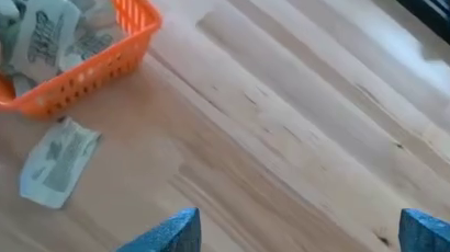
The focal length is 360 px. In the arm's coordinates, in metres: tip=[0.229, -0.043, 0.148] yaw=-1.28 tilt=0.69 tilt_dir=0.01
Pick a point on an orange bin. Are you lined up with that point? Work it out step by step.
Orange bin: at (59, 92)
Going straight down, the gripper lands at: (236, 251)
Error right in the image ≈ -0.122 m
Error up in the image ≈ 0.094 m
Image right, in the arm's axes = (cos(yaw), sin(yaw)) = (cos(-1.28), sin(-1.28)) = (0.287, -0.958)
Image up, in the arm's axes = (-sin(yaw), cos(yaw)) = (0.958, 0.287)
Move = error right · image right + error up · image up = -0.122 · (0.287, -0.958) + 0.094 · (0.958, 0.287) = (0.055, 0.144) m
Target = tip + move = (0.229, -0.043) + (0.055, 0.144) = (0.284, 0.101) m
Length of the move = √(0.055² + 0.144²) = 0.154 m
Lined up (within 0.02 m)? 0.154 ≥ 0.02, so no
